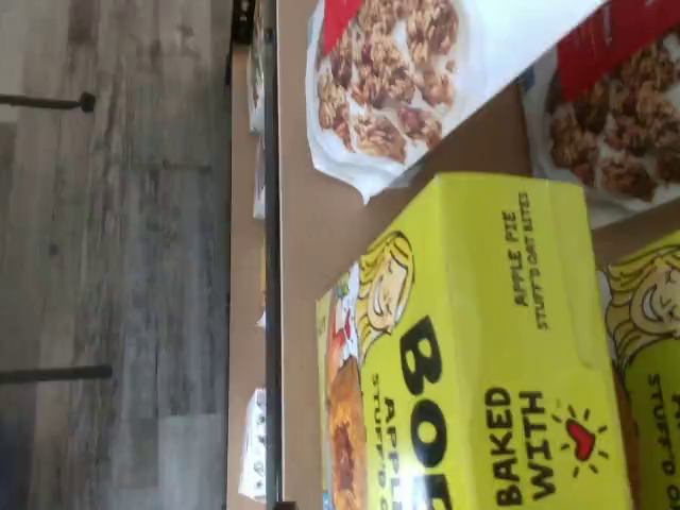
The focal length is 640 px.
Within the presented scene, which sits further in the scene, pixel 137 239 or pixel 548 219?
pixel 137 239

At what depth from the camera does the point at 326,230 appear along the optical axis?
1.104ft

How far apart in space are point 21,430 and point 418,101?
0.886m

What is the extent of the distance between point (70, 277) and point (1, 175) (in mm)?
210

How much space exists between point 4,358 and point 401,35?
90.7cm

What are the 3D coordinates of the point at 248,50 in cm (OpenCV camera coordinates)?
(-17.4, -37.2, 110.8)

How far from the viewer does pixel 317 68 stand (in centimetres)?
32.6

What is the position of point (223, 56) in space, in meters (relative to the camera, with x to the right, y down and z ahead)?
(-0.236, -0.395, 1.214)

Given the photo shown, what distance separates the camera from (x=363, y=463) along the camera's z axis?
227mm

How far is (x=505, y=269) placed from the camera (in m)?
0.177

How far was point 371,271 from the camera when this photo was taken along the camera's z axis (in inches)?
9.23

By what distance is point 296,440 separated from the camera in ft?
0.981

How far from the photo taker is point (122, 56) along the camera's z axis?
1.167m

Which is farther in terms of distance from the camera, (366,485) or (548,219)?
(366,485)

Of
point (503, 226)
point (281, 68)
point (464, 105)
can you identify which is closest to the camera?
point (503, 226)

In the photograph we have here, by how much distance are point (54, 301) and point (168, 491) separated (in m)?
0.339

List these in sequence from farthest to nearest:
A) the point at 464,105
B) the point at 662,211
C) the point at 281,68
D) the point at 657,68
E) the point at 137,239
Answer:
the point at 137,239, the point at 281,68, the point at 662,211, the point at 657,68, the point at 464,105

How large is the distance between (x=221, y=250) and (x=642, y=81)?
2.832 feet

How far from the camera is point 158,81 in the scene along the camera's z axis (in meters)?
1.164

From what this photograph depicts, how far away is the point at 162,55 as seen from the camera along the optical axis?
3.885 ft

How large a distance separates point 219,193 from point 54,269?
0.949 ft

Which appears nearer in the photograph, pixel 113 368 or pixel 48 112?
pixel 113 368

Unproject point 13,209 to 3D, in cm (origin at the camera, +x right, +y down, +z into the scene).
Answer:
(-53.7, -9.1, 103.2)
